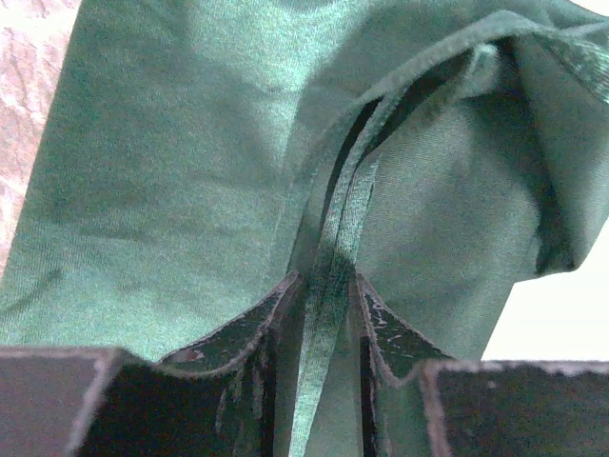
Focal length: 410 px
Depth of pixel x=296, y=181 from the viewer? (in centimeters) About 14 cm
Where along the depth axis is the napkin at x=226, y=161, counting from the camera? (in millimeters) About 145 mm
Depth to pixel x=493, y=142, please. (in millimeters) About 136 mm
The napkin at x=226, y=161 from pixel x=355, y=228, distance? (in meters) About 0.05 m
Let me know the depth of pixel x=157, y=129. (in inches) About 6 in
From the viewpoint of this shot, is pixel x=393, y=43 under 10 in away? Yes
